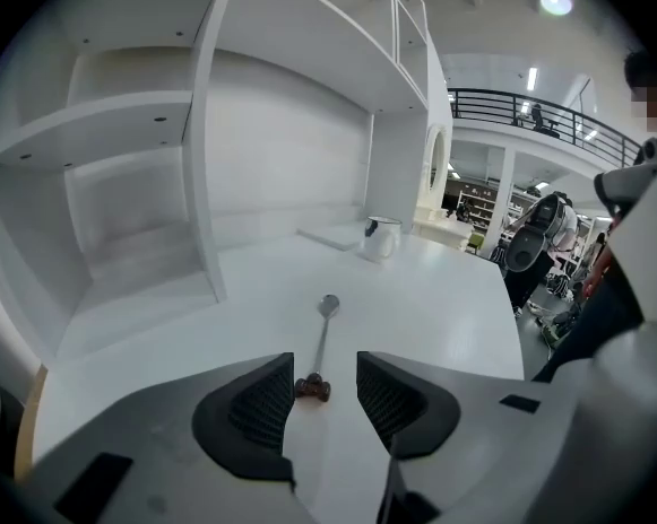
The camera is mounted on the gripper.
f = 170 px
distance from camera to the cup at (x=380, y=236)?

Around 33.6 cm.

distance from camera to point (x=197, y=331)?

Around 15.7 cm.

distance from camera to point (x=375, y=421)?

Around 6.5 cm.

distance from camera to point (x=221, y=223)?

Around 36.9 cm.

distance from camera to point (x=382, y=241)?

Around 33.7 cm.

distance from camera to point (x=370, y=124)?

Around 63.0 cm.

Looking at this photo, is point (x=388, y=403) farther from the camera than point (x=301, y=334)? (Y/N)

N.

